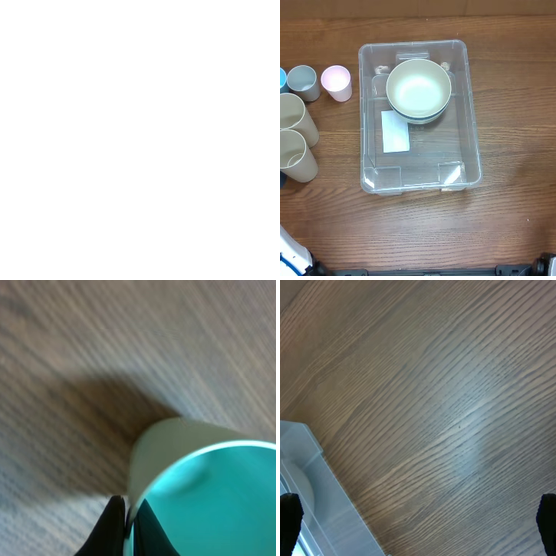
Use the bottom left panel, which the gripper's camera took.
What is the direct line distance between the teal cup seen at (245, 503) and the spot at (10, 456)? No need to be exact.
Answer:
The distance from the teal cup seen at (245, 503) to the spot at (10, 456) is 131 millimeters.
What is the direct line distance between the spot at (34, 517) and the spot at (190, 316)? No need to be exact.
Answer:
The distance from the spot at (34, 517) to the spot at (190, 316) is 162 millimeters.
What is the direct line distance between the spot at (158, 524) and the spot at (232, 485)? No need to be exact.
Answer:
The distance from the spot at (158, 524) to the spot at (232, 485) is 84 millimeters.
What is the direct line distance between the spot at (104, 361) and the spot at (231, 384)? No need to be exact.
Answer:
The distance from the spot at (104, 361) to the spot at (231, 384) is 94 millimeters.
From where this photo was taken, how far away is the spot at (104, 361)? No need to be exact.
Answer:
The distance between the lens and the spot at (104, 361) is 151 millimeters.
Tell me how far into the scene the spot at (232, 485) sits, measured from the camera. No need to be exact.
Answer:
The spot at (232, 485) is at a depth of 140 millimeters.
